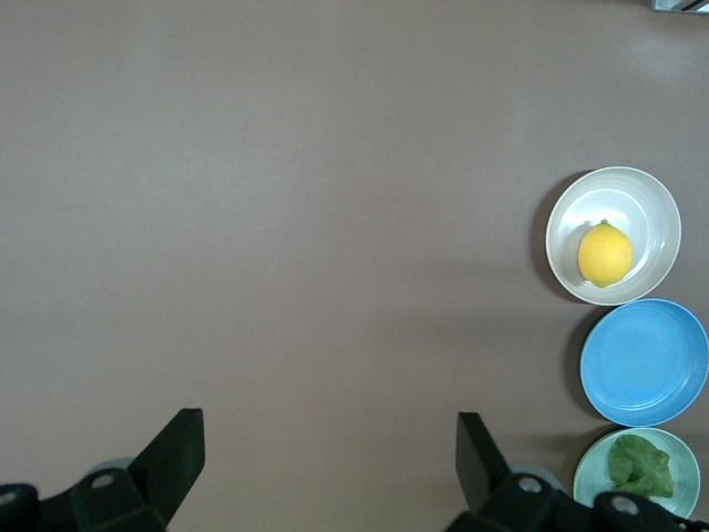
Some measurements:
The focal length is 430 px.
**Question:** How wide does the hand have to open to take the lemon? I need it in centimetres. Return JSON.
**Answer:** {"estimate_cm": 7.6}

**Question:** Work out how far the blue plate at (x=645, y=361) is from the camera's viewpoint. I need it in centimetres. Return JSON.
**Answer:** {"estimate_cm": 64.9}

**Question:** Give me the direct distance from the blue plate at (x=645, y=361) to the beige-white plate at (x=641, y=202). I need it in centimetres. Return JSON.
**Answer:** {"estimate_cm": 24.2}

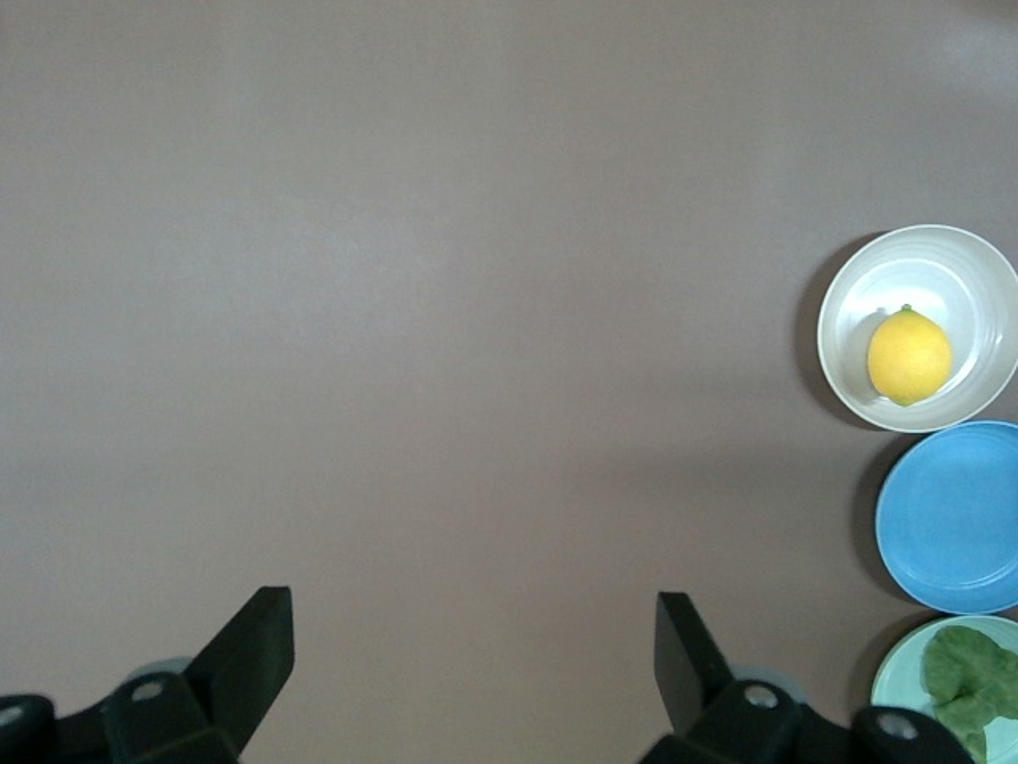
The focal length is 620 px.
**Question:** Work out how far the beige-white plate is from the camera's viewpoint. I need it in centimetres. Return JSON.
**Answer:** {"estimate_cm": 59.5}

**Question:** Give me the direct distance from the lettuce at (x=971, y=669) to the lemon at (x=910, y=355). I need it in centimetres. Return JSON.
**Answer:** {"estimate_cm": 34.2}

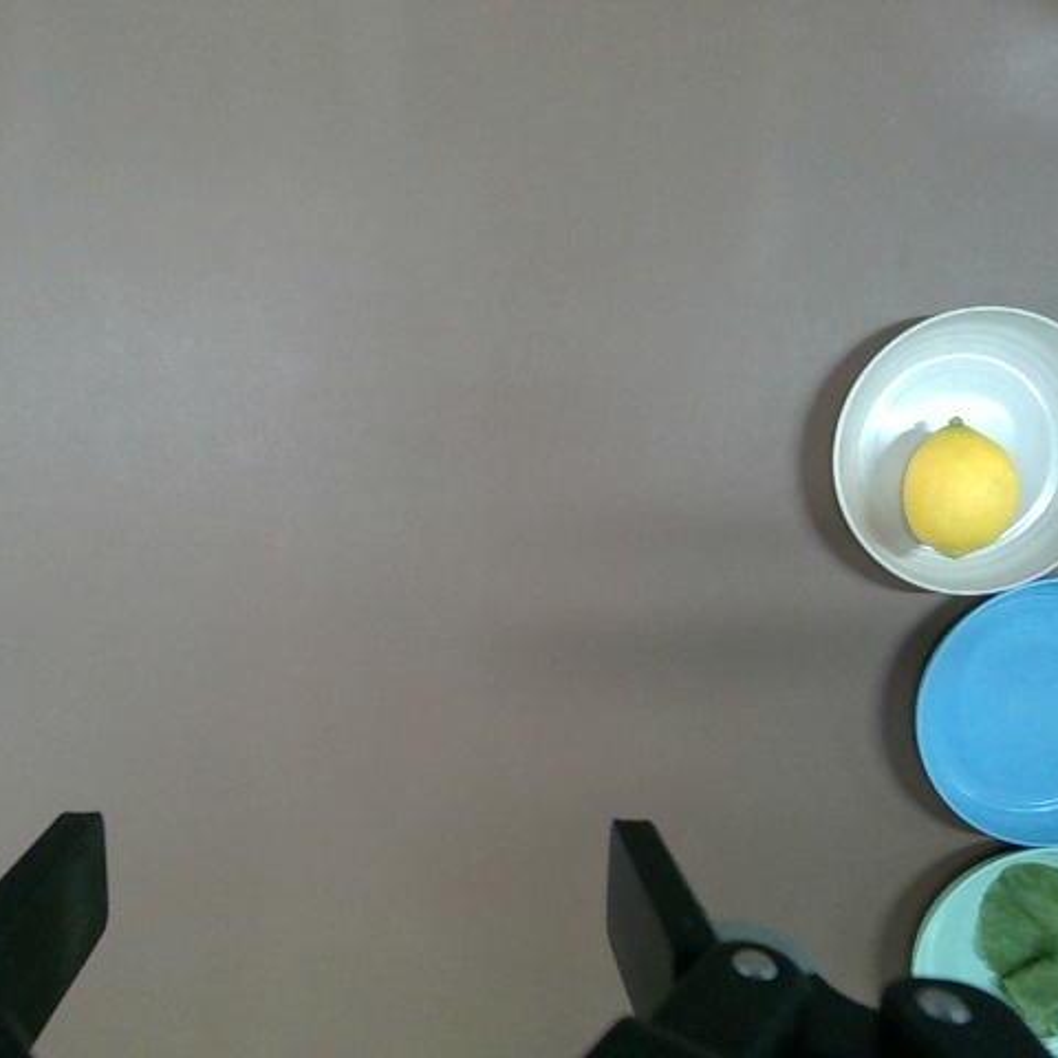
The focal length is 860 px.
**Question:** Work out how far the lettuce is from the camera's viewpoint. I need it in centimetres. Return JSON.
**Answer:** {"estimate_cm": 62.4}

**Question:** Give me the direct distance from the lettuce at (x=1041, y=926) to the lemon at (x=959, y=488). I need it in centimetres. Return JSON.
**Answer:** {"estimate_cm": 34.5}

